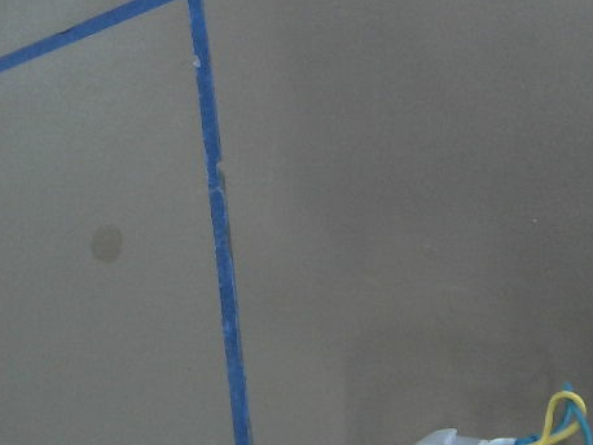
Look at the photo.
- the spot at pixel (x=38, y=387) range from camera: 370 mm
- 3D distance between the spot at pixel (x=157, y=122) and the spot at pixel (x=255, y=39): 73 mm
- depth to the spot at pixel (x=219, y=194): 316 mm
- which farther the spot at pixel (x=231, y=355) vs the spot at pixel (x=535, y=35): the spot at pixel (x=231, y=355)
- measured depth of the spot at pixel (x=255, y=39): 310 mm
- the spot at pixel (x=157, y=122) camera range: 337 mm
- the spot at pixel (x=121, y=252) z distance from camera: 345 mm
